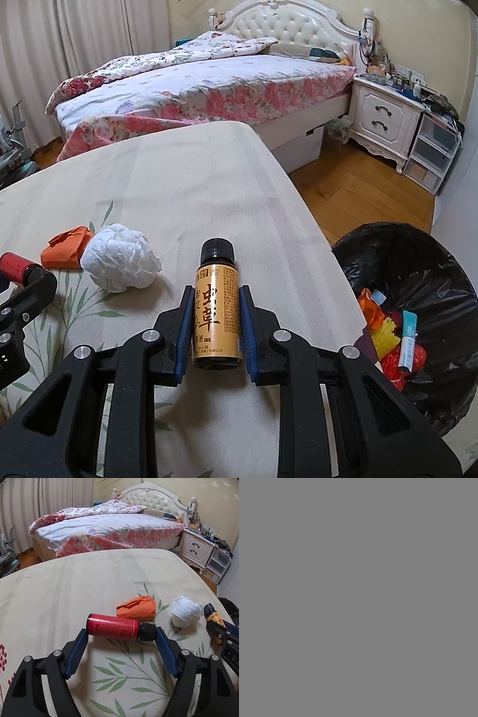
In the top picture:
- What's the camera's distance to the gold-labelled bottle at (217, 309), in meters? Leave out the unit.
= 0.100
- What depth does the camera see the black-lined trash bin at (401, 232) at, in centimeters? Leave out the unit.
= 24.9
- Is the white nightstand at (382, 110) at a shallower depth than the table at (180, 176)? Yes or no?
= No.
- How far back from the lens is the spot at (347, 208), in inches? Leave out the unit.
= 42.7
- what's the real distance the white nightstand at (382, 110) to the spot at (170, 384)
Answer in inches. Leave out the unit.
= 68.2
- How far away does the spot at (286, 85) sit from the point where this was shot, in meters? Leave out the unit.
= 0.768
